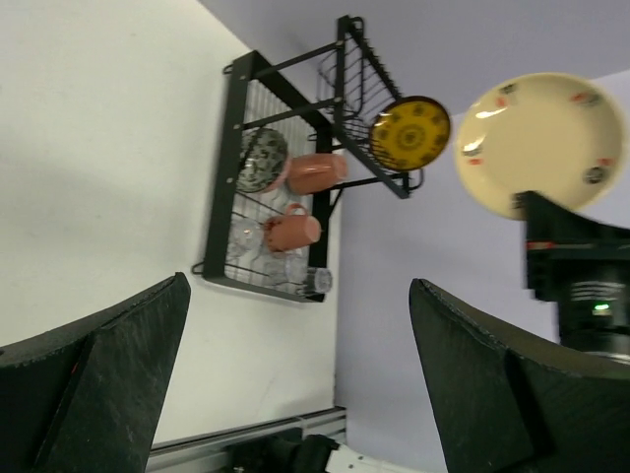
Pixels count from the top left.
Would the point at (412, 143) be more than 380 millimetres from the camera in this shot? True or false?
true
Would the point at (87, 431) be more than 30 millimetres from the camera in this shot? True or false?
true
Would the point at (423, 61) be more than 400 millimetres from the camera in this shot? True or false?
true
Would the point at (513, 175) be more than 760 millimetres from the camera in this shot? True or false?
false
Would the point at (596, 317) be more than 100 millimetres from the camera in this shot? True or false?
true
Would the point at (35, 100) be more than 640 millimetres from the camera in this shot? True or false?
false
